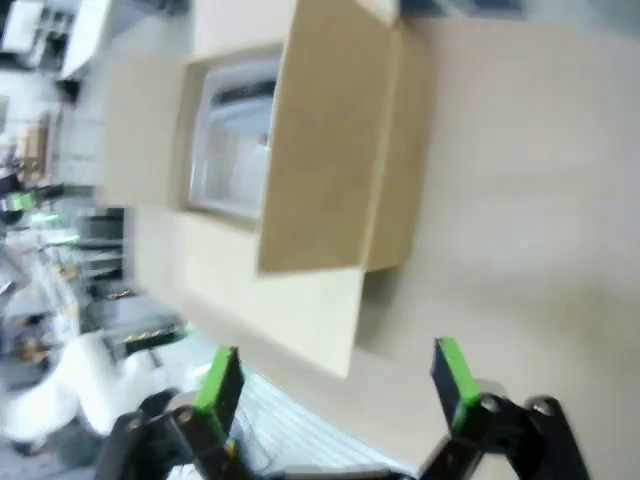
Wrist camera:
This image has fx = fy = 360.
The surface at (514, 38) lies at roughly 12.2 inches from the camera.
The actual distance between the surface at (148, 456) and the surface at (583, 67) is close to 17.2 inches.
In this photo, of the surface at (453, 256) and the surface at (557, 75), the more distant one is the surface at (453, 256).
